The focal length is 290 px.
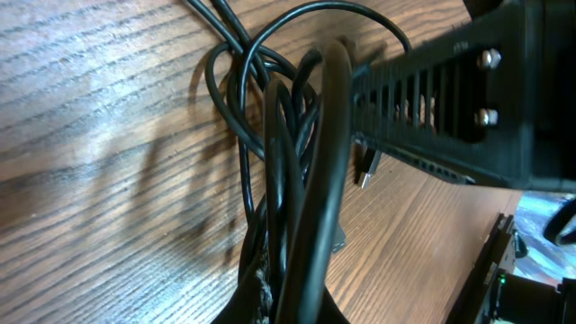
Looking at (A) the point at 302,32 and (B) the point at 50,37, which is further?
(A) the point at 302,32

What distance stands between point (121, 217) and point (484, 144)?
0.144 m

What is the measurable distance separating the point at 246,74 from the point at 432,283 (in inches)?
12.80

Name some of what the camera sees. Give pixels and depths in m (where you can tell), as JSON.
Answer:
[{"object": "cables", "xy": [331, 144]}, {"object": "slotted bar", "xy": [504, 144], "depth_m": 0.100}]

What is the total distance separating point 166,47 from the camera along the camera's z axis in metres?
0.129

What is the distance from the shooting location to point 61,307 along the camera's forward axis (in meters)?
0.110

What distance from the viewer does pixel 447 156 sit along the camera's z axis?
0.355ft

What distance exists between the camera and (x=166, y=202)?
134mm

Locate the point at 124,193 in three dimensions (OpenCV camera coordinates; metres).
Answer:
(-0.069, 0.013, 0.122)

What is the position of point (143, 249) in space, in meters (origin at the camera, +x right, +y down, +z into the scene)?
(-0.064, 0.038, 0.128)

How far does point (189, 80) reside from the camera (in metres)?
0.137

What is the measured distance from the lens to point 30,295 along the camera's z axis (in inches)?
4.10

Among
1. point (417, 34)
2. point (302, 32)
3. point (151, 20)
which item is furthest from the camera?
point (417, 34)

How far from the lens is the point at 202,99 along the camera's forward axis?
142mm

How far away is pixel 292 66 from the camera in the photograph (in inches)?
6.49

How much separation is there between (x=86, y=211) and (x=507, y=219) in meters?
0.600

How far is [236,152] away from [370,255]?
0.158 metres

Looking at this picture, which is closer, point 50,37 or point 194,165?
point 50,37
